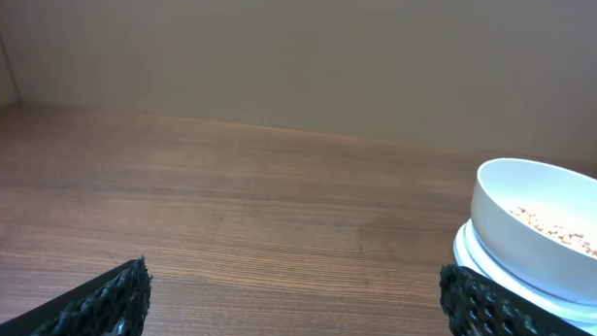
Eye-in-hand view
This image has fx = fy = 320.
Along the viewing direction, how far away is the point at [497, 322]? 7.4 centimetres
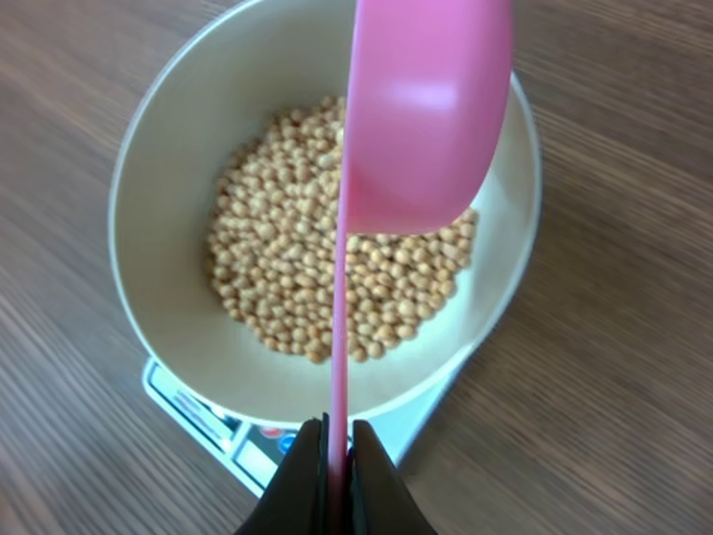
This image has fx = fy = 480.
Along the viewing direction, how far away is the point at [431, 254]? 21.2 centimetres
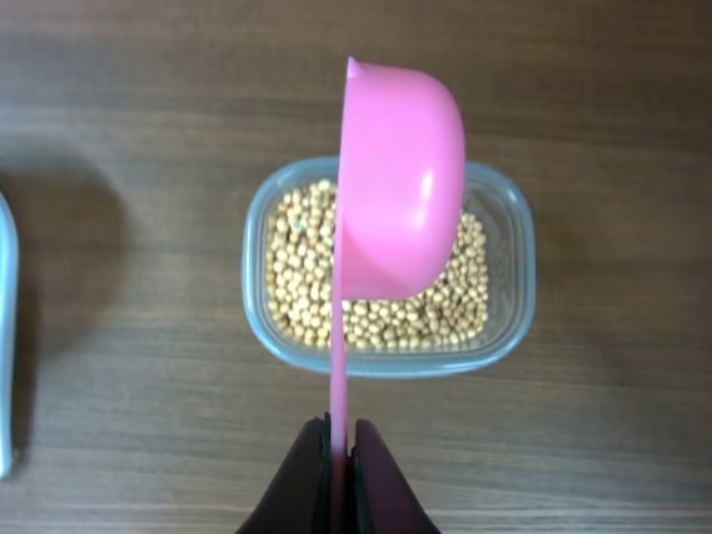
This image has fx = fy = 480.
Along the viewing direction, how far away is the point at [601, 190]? 35.2 centimetres
